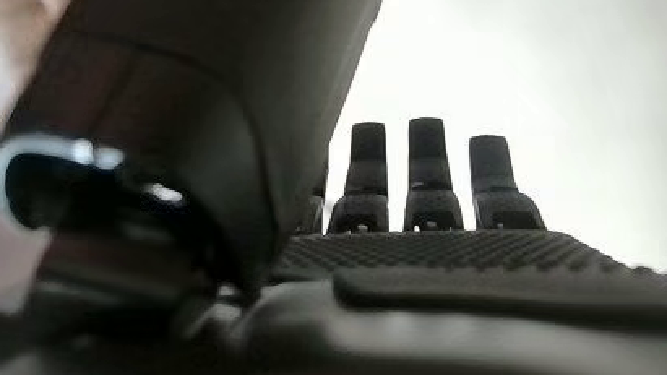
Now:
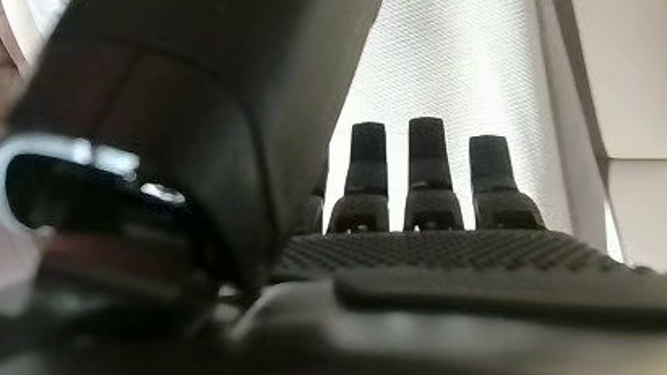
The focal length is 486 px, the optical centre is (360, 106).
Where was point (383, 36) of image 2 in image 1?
[611, 7]
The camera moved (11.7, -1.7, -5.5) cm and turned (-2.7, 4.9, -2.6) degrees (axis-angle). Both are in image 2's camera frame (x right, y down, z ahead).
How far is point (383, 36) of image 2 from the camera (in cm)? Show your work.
In image 1: (611, 7)
Lens distortion: small
Corrected for the turn = (611, 7) rotated by (2.7, -4.9, 2.6) degrees = (567, -2)
Shift in x = 567 - 383 = 184 px
Pixels from centre = 567 - 360 = 207 px
Depth = (focal length * move right - pixels from centre * move ahead) / shift = (486 * 11.7 - 207 * (-5.5)) / 184 = (5686.2 - (-1138.5)) / 184 = 6824.7 / 184 = 37.1 cm
